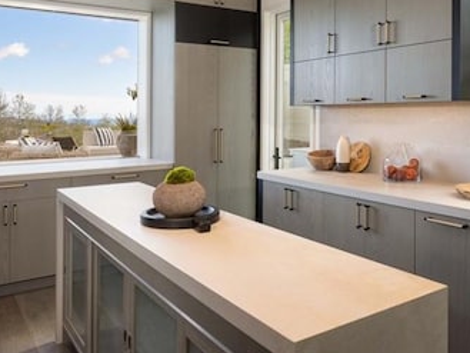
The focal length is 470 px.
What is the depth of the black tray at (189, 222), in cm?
177.9
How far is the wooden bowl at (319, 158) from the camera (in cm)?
348.6
